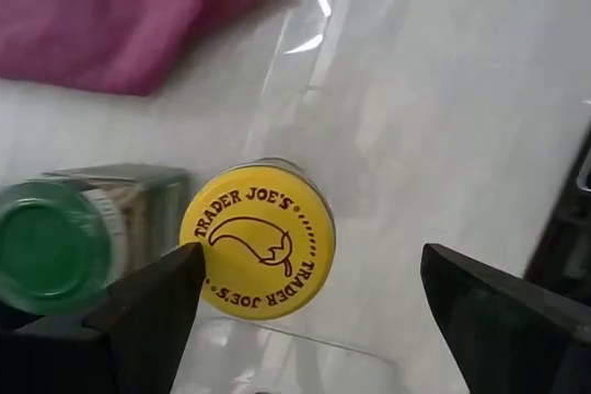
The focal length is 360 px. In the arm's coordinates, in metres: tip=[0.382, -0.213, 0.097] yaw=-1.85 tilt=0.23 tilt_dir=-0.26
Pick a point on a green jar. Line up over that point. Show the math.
Green jar: pixel (78, 226)
Where the gripper would land: (316, 261)
Gap right in the image ≈ -0.071 m
Gap up in the image ≈ 0.012 m
Image right, in the arm's axes = (cos(yaw), sin(yaw)) = (cos(-1.85), sin(-1.85)) = (-0.276, -0.961)
Image up, in the arm's axes = (-sin(yaw), cos(yaw)) = (0.961, -0.276)
Move = gap right × image right + gap up × image up = -0.071 × (-0.276, -0.961) + 0.012 × (0.961, -0.276) = (0.031, 0.065) m
New position = tip + move = (0.382, -0.213) + (0.031, 0.065) = (0.413, -0.148) m
Distance to move = √(0.031² + 0.065²) = 0.072 m
Lined up to begin with (within 0.02 m)? 0.072 ≥ 0.02, so no
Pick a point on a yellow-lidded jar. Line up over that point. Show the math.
Yellow-lidded jar: pixel (257, 217)
Where the gripper would land: (316, 261)
Gap right in the image ≈ -0.017 m
Gap up in the image ≈ 0.015 m
Image right, in the arm's axes = (cos(yaw), sin(yaw)) = (cos(-1.85), sin(-1.85)) = (-0.276, -0.961)
Image up, in the arm's axes = (-sin(yaw), cos(yaw)) = (0.961, -0.276)
Move = gap right × image right + gap up × image up = -0.017 × (-0.276, -0.961) + 0.015 × (0.961, -0.276) = (0.019, 0.012) m
New position = tip + move = (0.382, -0.213) + (0.019, 0.012) = (0.401, -0.201) m
Distance to move = √(0.019² + 0.012²) = 0.022 m
Lined up to begin with (within 0.02 m)? 0.022 ≥ 0.02, so no
